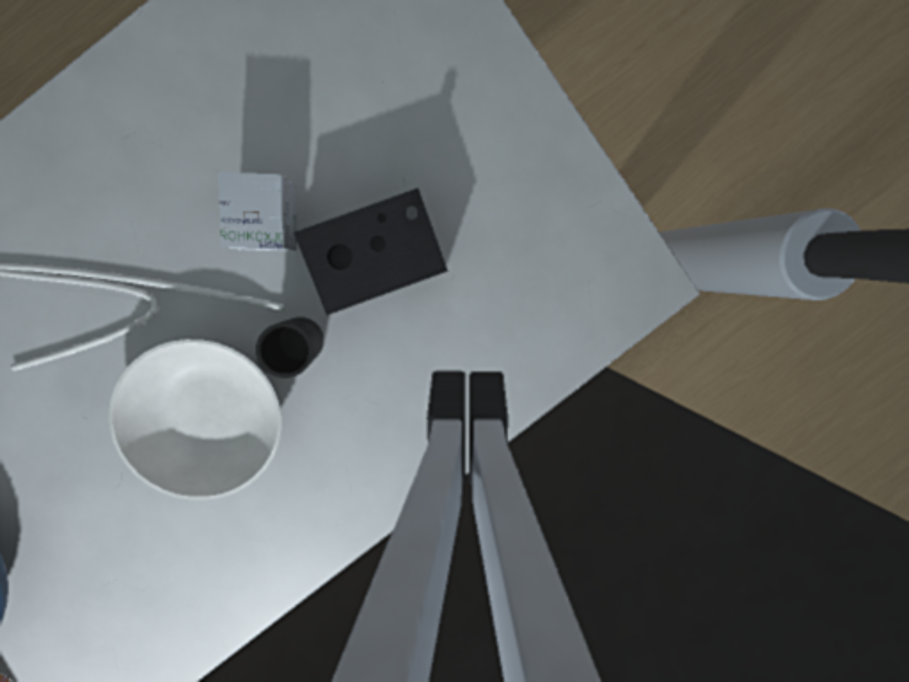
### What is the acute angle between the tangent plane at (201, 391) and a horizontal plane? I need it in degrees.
0°

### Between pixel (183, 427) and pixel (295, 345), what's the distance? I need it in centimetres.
14 cm

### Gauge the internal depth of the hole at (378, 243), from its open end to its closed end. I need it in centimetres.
1 cm

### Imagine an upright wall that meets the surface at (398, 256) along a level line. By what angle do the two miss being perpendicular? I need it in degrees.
0°

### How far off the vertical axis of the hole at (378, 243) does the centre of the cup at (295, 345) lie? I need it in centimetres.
12 cm

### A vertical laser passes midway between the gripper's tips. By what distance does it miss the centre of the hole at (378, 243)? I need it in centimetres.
7 cm

